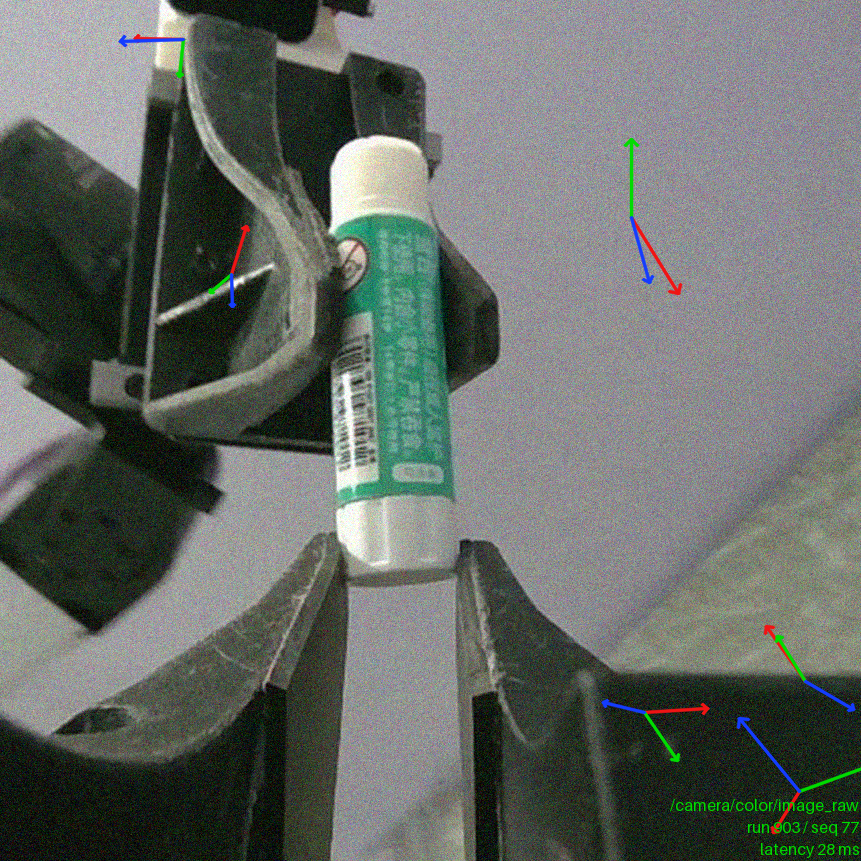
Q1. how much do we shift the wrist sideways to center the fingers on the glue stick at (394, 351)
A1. Should be 0.2 cm left.

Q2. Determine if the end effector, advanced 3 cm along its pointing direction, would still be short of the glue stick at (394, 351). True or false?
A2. False

